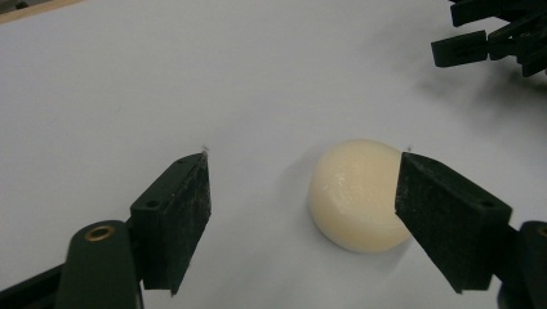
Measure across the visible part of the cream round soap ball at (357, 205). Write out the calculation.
Physical size ≈ 6.4 cm
Edges: (350, 140), (363, 251)
Size in the image = √((363 − 350)² + (251 − 140)²) = 112 px
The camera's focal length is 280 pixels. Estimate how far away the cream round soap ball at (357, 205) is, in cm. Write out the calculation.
Distance from the camera = focal length × physical size / size in the image = 280 × 6.4 / 112 = 16.0 cm
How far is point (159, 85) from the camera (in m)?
0.245
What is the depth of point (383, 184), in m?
0.151
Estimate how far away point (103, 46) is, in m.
0.276
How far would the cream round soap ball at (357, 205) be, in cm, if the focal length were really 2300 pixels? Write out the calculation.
Distance from the camera = focal length × physical size / size in the image = 2300 × 6.4 / 112 = 131.4 cm
